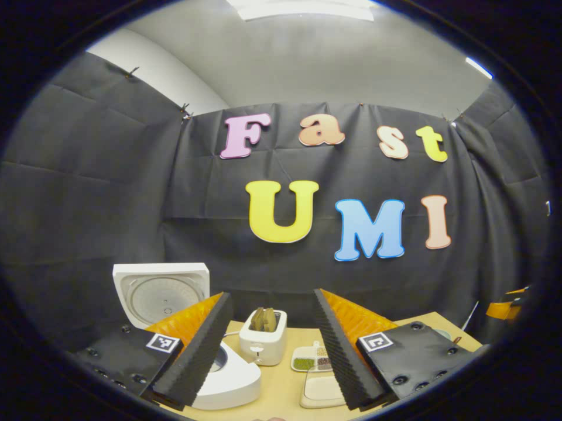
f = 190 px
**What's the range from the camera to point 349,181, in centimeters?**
87.5 cm

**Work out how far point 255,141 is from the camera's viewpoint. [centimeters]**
99.7 cm

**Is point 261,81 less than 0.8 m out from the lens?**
no

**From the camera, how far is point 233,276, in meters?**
0.865 m

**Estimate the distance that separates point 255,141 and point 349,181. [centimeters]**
57.3 cm

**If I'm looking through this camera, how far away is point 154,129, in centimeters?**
85.2 cm

